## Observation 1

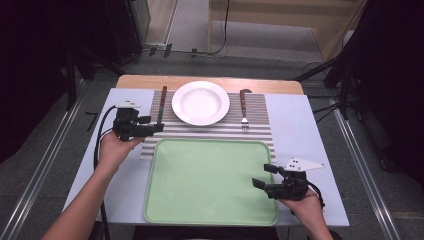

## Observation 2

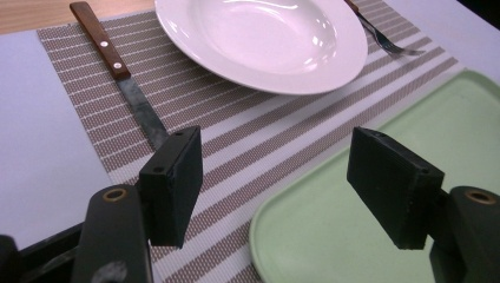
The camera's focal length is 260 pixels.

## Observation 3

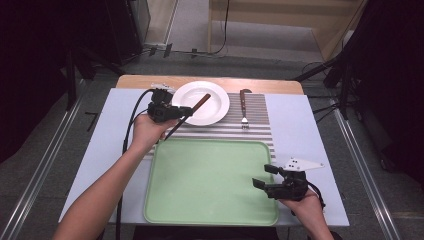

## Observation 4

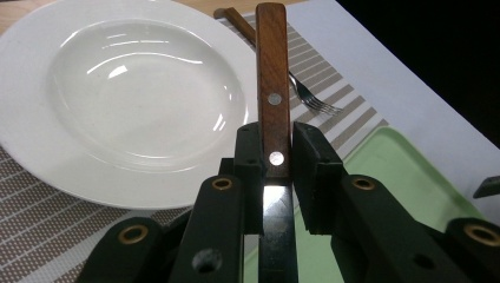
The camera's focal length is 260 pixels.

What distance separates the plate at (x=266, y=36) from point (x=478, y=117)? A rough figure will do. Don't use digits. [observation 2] twenty-six centimetres
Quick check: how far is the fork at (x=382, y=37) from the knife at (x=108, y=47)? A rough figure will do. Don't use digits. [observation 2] thirty-three centimetres
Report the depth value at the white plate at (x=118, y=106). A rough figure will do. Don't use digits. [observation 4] twenty-one centimetres
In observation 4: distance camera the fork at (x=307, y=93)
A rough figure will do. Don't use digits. thirty-two centimetres
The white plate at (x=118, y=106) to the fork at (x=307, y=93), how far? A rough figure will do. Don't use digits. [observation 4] twenty-one centimetres
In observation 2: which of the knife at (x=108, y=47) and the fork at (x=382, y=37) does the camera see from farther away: the fork
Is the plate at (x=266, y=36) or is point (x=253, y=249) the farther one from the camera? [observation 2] the plate at (x=266, y=36)
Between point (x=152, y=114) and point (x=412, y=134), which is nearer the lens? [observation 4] point (x=152, y=114)
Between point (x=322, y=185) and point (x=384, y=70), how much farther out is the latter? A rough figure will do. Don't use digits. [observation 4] thirty-five centimetres
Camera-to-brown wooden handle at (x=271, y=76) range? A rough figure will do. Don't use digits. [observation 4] ten centimetres
